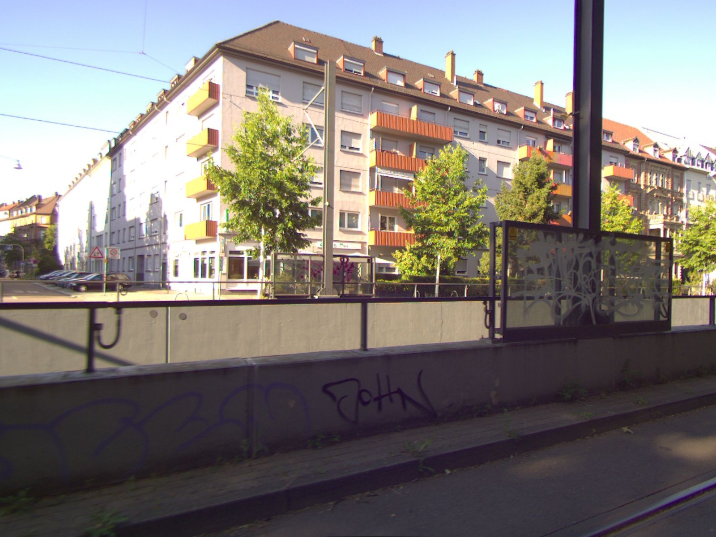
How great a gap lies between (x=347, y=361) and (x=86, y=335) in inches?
245

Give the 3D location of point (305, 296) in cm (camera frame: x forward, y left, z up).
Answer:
(1192, 139, -73)

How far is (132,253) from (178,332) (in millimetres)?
40319

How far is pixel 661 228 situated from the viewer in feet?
163

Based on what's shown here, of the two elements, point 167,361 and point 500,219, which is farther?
point 500,219

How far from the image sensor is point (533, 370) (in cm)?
450

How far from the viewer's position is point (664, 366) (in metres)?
5.70

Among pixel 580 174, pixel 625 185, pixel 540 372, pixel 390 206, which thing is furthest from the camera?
pixel 625 185

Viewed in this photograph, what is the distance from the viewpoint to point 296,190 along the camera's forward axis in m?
21.4

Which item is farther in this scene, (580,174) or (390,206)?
(390,206)

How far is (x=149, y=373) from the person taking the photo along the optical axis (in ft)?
32.9

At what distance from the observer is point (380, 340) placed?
12.8 meters

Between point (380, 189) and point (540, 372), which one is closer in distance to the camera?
point (540, 372)

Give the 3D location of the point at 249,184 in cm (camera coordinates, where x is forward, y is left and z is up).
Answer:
(2103, 512, 380)

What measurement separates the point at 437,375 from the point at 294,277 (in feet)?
27.4

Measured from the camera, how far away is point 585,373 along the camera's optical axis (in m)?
4.88

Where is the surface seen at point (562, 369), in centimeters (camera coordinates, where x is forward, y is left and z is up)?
(472, -224, -106)

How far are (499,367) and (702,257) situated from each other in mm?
45589

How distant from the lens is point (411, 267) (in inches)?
1189

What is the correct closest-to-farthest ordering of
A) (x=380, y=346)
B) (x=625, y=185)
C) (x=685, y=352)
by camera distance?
(x=685, y=352)
(x=380, y=346)
(x=625, y=185)

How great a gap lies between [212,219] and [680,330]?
1071 inches

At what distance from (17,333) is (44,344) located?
0.48m

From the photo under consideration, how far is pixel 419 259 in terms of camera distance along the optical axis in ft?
85.8
